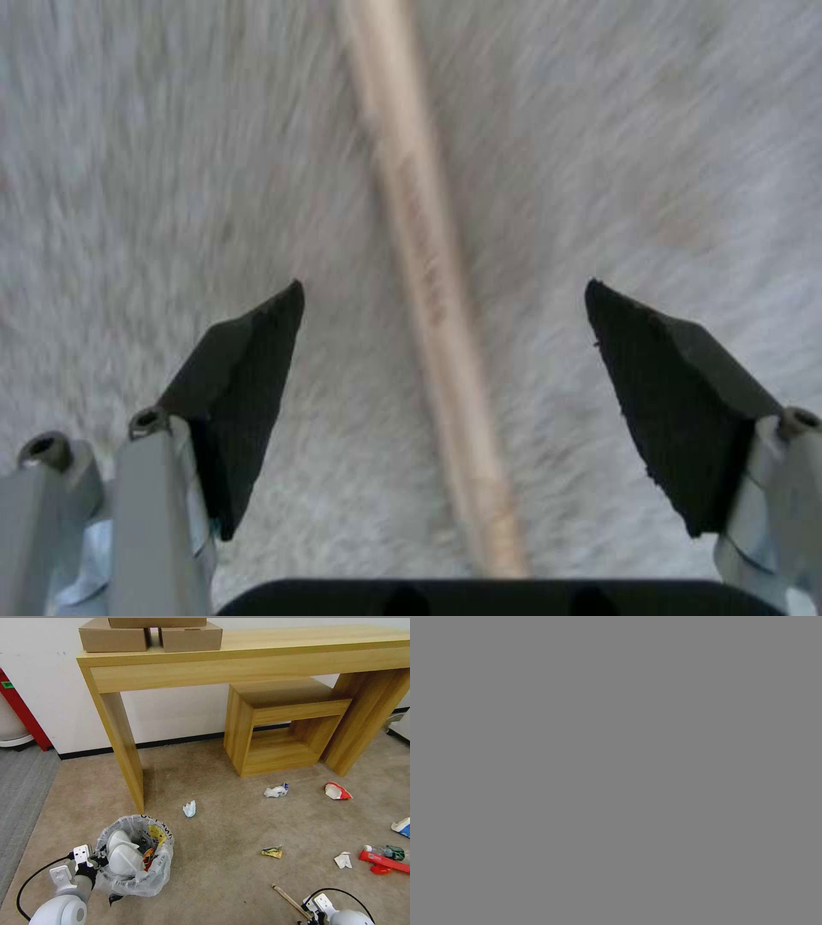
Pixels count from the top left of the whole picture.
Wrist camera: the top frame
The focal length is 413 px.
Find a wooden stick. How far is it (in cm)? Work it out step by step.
Location: (424, 274)
Opposite edges: (406, 294), (463, 281)
Size in pixels = √((463 − 406)² + (294 − 281)²) = 58 px
Actual size ≈ 1.8 cm
Depth = focal length × actual size / size in pixels = 413 × 1.8 / 58 = 12.8 cm
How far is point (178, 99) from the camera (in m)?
0.111
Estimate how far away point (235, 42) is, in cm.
11.0
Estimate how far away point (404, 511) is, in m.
0.146
